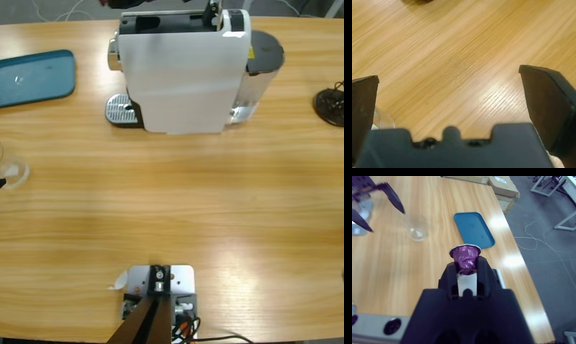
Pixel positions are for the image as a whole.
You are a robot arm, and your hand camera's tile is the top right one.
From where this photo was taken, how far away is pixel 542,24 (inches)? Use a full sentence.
In camera coordinates, pixel 542,24 has a depth of 13.5in.

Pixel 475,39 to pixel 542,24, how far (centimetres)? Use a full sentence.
Pixel 475,39 and pixel 542,24 are 12.5cm apart.

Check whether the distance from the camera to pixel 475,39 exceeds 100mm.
yes

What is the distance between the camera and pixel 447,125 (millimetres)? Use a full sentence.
Measured from the camera, pixel 447,125 is 265mm away.

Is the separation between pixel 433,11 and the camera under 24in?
yes

